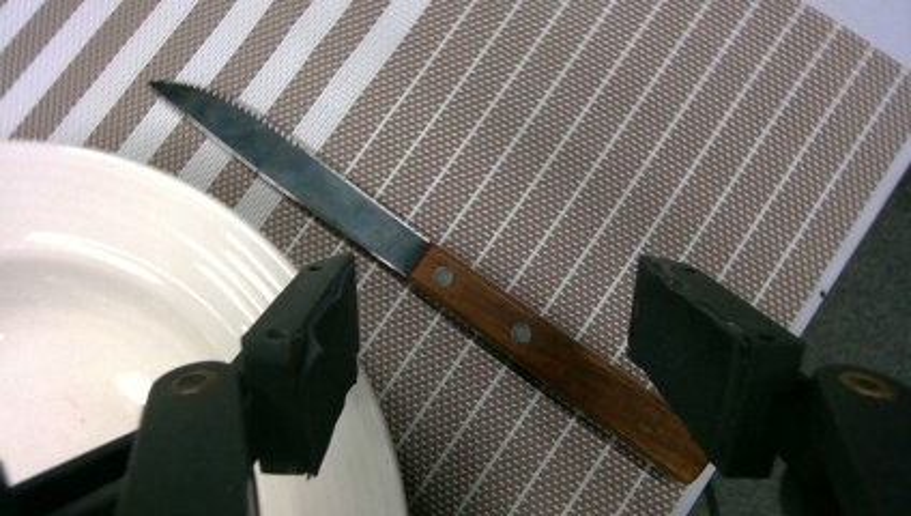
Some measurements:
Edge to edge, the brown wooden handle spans 1.4 cm.
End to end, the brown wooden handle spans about 9.5 cm.
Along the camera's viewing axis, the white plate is 12.1 cm out.
